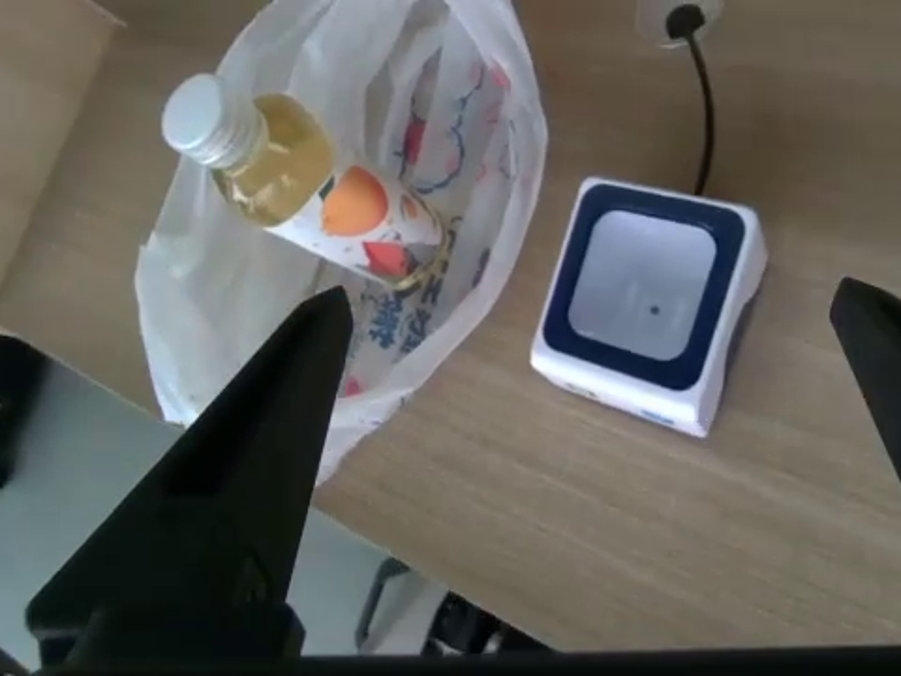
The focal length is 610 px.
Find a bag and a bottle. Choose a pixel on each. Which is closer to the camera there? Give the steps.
Bag: at (410, 74), depth ≈ 46.4 cm
Bottle: at (321, 199), depth ≈ 32.3 cm
Compare the depths: 32.3 < 46.4
Answer: bottle
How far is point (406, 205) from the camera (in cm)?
37.7
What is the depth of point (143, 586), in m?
0.064
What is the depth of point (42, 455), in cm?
167.3
